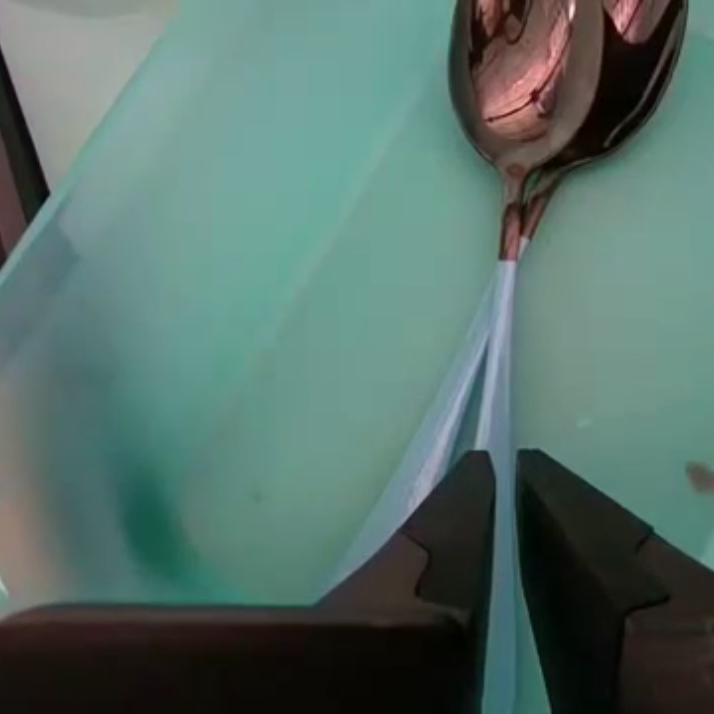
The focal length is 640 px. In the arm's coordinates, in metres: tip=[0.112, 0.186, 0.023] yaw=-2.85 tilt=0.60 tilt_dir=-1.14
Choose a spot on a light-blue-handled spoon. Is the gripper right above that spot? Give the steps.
Light-blue-handled spoon: at (498, 340)
Spot straight below the gripper: (501, 485)
Error right in the image ≈ 0.000 m
Error up in the image ≈ 0.031 m
Image right, in the arm's axes = (cos(yaw), sin(yaw)) = (cos(-2.85), sin(-2.85)) = (-0.958, -0.287)
Image up, in the arm's axes = (-sin(yaw), cos(yaw)) = (0.287, -0.958)
Move = error right · image right + error up · image up = 0.000 · (-0.958, -0.287) + 0.031 · (0.287, -0.958) = (0.009, -0.030) m
Target = tip + move = (0.112, 0.186) + (0.009, -0.030) = (0.121, 0.156) m
Distance to move = √(0.009² + (-0.030)²) = 0.031 m
Lined up (within 0.02 m)? 0.031 ≥ 0.02, so no
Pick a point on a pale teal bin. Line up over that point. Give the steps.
Pale teal bin: at (197, 298)
Spot straight below the gripper: (501, 485)
Error right in the image ≈ -0.070 m
Error up in the image ≈ 0.044 m
Image right, in the arm's axes = (cos(yaw), sin(yaw)) = (cos(-2.85), sin(-2.85)) = (-0.958, -0.287)
Image up, in the arm's axes = (-sin(yaw), cos(yaw)) = (0.287, -0.958)
Move = error right · image right + error up · image up = -0.070 · (-0.958, -0.287) + 0.044 · (0.287, -0.958) = (0.080, -0.022) m
Target = tip + move = (0.112, 0.186) + (0.080, -0.022) = (0.192, 0.164) m
Distance to move = √(0.080² + (-0.022)²) = 0.083 m
Lined up already (within 0.02 m)? 0.083 ≥ 0.02, so no
